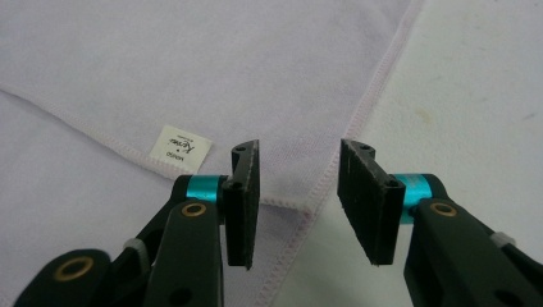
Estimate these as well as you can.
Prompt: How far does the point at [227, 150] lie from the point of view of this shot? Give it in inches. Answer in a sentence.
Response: The point at [227, 150] sits about 5.8 in away.

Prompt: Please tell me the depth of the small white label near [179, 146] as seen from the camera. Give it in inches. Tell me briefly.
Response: Roughly 6.0 in from the viewpoint.

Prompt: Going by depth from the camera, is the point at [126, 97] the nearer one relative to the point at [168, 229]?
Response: no

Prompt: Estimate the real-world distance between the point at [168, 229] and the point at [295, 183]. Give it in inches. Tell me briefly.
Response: ~3.2 in

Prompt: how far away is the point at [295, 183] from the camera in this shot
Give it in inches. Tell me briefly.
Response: 5.3 in.

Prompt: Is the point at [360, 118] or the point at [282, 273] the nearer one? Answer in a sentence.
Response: The point at [282, 273] is the nearer one.

